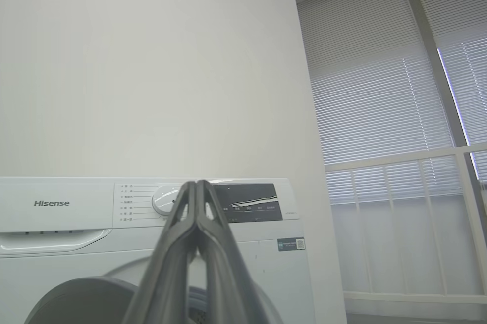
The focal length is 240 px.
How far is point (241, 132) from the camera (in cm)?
126.0
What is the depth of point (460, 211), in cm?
141.3
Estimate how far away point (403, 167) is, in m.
1.587
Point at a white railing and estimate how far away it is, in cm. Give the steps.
Pixel: (457, 152)
Edge pixels: (425, 151), (446, 302)
Size in the image = sqrt((446 - 425)**2 + (302 - 151)**2) = 152 px
Actual size ~ 94.4 cm
Depth = focal length * actual size / size in the image = 240 * 94.4 / 152 = 149.1 cm
